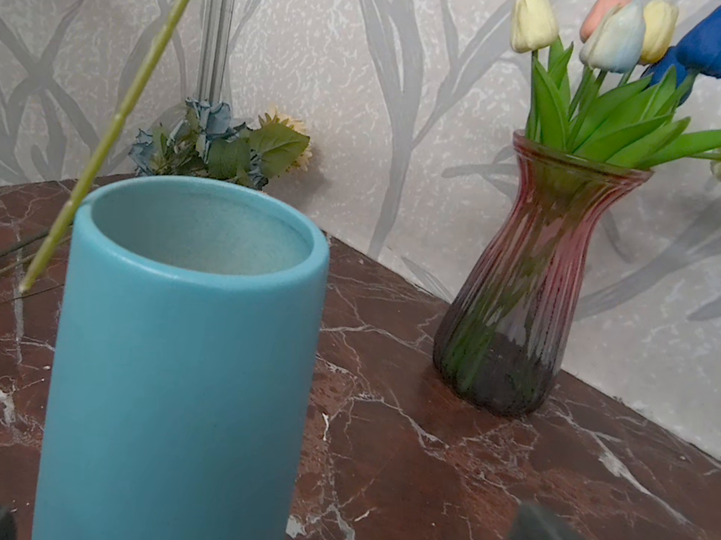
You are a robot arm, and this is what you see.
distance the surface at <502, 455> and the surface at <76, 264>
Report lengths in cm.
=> 39.9 centimeters or so.
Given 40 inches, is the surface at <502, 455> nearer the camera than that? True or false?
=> true
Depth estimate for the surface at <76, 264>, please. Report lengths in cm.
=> Depth: 11.4 centimeters.
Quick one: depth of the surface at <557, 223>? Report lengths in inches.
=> About 17.0 inches.
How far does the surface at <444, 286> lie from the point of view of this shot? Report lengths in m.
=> Maybe 0.699 meters.
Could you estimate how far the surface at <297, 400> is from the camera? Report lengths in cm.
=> That's 14.0 centimeters.
